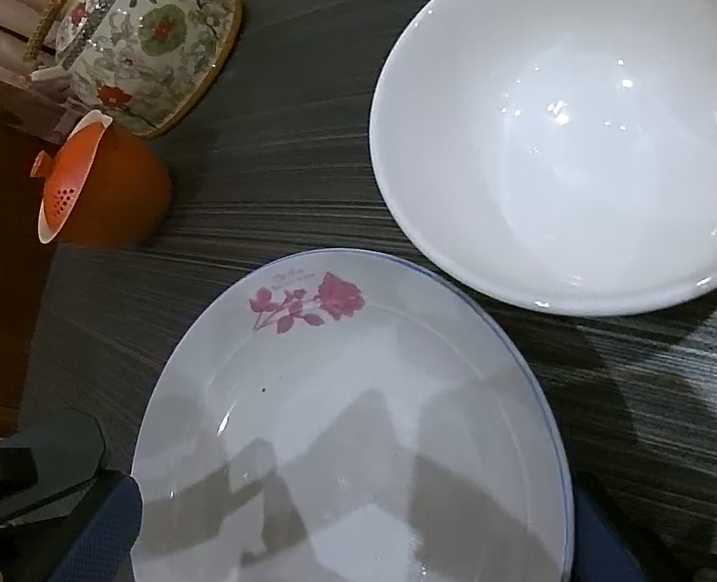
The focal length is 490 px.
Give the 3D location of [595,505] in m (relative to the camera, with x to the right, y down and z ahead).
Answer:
(0.050, 0.044, 0.088)

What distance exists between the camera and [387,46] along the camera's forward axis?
0.741 feet

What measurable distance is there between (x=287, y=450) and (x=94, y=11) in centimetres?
30.8

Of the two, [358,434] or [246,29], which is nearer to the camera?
[358,434]

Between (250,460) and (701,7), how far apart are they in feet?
0.657

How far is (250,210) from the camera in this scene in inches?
10.01

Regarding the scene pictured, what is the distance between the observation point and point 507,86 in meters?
0.153

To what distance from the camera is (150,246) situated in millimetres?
312

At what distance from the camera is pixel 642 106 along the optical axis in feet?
0.447

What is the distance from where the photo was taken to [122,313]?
12.40 inches

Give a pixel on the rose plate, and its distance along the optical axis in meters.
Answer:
[355, 511], 0.147 meters

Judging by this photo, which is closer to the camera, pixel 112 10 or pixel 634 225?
pixel 634 225

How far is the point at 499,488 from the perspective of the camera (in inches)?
4.59

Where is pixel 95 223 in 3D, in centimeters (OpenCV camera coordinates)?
(-15.7, -4.3, 26.5)

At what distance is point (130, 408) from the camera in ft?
0.927

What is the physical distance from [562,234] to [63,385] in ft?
1.279

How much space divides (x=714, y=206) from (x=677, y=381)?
2.12 inches

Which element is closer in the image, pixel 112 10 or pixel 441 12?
pixel 441 12
